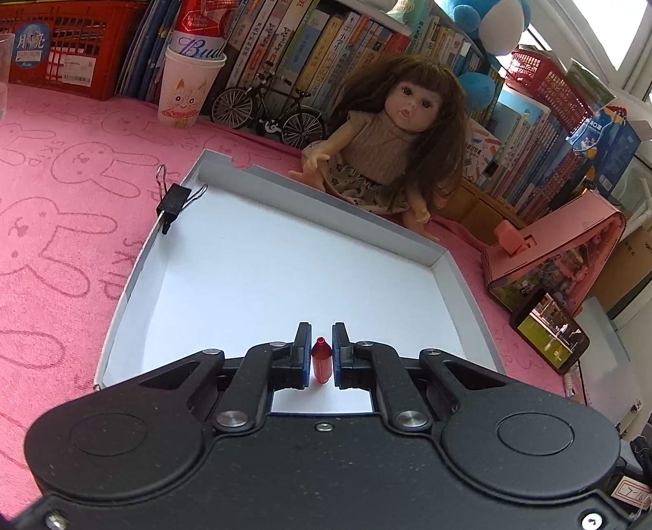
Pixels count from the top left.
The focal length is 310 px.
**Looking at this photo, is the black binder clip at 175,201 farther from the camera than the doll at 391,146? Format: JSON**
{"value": false}

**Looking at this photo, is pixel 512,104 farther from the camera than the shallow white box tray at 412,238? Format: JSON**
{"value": true}

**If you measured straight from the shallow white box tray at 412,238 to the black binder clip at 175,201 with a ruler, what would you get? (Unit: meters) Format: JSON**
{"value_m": 0.257}

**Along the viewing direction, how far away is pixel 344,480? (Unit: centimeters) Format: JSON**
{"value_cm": 4.4}

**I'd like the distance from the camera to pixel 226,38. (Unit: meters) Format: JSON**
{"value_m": 0.268}

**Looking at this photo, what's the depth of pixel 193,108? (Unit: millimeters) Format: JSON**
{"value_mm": 317}

